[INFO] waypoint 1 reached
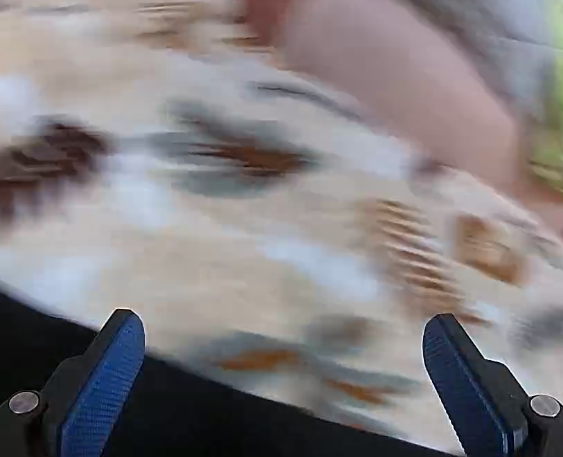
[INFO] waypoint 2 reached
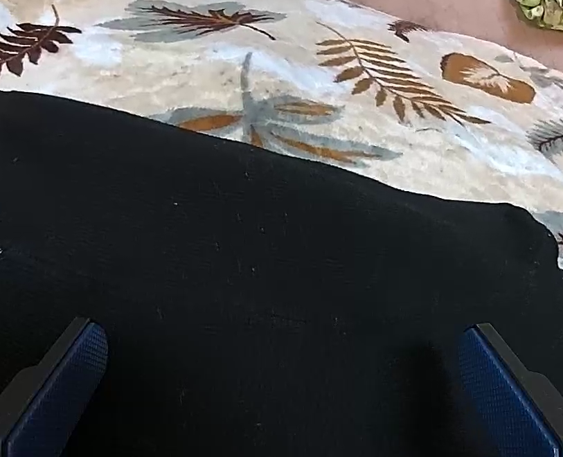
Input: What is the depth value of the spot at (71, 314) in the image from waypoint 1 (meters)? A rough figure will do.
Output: 0.18 m
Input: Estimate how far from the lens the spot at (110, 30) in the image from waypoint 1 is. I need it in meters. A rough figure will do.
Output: 0.31 m
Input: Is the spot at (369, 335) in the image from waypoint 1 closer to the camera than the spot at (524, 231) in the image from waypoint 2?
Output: No
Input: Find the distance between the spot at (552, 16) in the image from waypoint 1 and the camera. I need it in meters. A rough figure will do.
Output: 0.54 m
